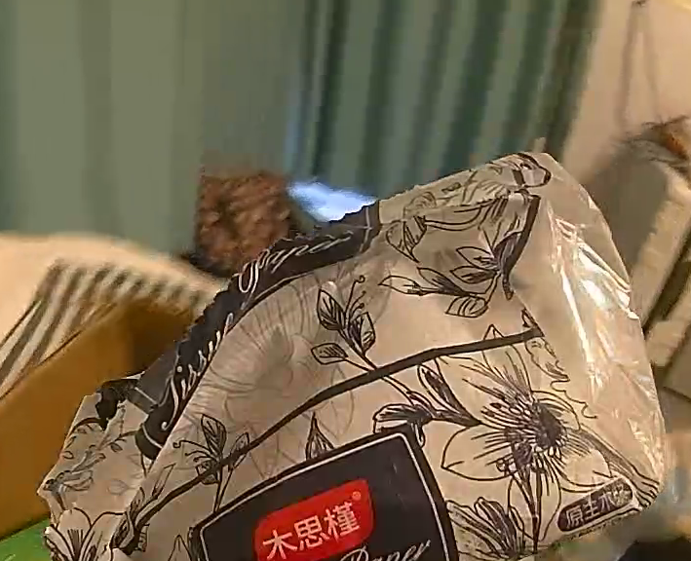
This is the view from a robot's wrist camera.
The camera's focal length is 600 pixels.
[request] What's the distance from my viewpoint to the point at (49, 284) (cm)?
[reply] 47.9 cm.
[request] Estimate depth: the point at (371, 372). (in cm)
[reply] 8.7 cm.
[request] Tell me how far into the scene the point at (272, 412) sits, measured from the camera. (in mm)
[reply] 89 mm.
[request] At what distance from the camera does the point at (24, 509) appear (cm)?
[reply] 24.9 cm.
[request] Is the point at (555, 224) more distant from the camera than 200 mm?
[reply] No.
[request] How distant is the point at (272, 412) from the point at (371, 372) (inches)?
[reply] 0.7 in.
